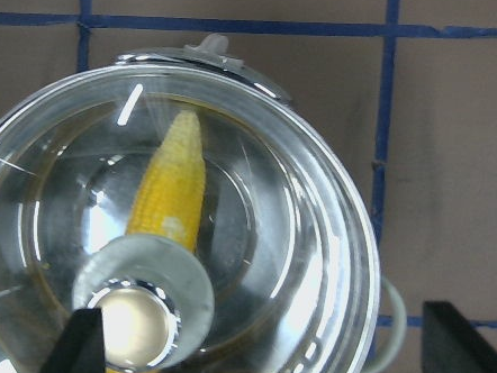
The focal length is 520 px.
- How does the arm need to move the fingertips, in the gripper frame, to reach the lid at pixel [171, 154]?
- Left: 4.5 centimetres / up: 2.4 centimetres / forward: 18.4 centimetres
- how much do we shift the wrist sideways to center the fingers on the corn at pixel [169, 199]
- Left: 4.6 centimetres
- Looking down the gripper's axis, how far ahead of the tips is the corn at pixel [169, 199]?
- 17.3 centimetres
